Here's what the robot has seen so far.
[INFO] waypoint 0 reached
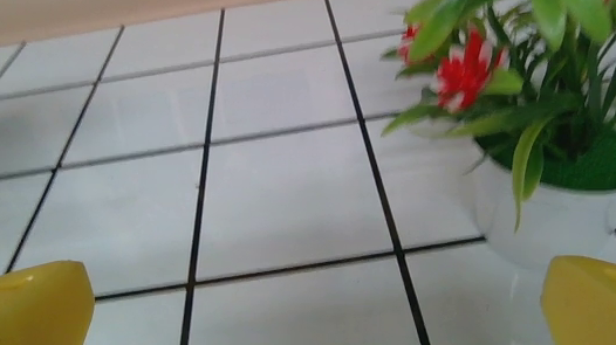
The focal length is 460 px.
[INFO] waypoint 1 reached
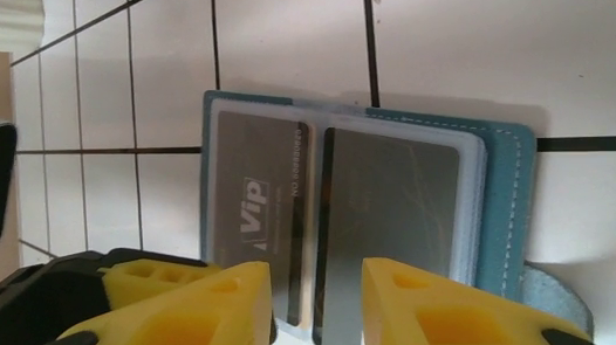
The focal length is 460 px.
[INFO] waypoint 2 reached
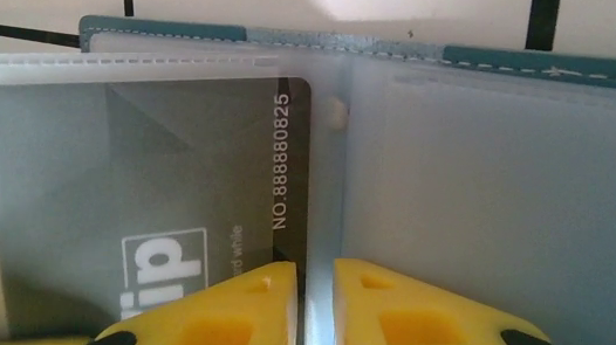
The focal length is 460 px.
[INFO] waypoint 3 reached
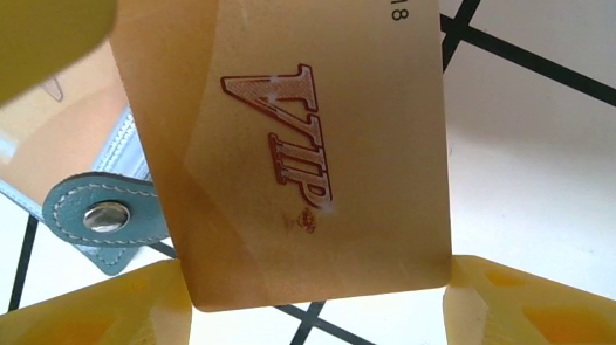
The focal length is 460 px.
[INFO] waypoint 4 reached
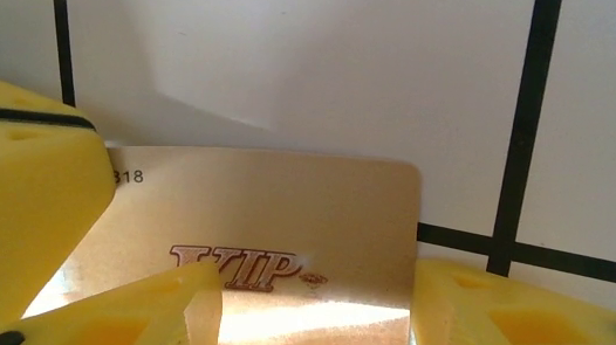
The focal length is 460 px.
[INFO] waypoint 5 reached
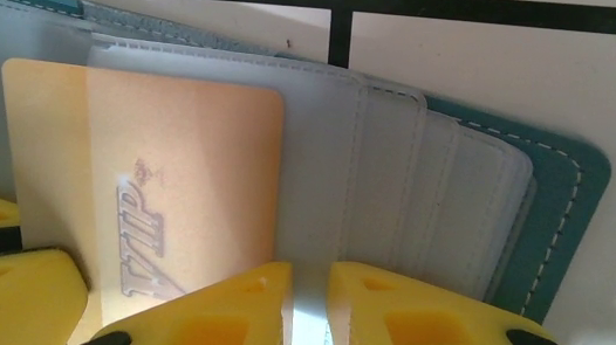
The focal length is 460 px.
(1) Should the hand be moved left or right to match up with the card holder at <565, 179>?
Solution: Right.
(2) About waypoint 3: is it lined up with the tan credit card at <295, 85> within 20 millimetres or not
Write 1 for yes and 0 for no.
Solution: 0
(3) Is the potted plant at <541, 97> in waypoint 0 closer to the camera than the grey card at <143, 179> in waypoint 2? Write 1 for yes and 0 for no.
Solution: 0
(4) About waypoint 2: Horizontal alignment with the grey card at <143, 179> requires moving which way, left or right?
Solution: Left.
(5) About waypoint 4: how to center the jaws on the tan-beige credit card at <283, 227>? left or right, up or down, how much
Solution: Left 7 millimetres, up 8 millimetres.
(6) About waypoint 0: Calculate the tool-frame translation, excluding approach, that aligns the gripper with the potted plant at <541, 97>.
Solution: Right 77 millimetres, up 8 millimetres.
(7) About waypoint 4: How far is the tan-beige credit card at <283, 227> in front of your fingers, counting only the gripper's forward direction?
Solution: 8 millimetres.
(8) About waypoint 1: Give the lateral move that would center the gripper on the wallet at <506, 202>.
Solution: Right 56 millimetres.
